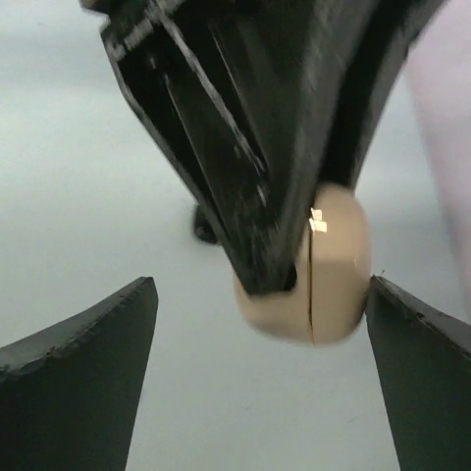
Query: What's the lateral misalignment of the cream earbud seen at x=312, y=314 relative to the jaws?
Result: Right: 1.6 cm
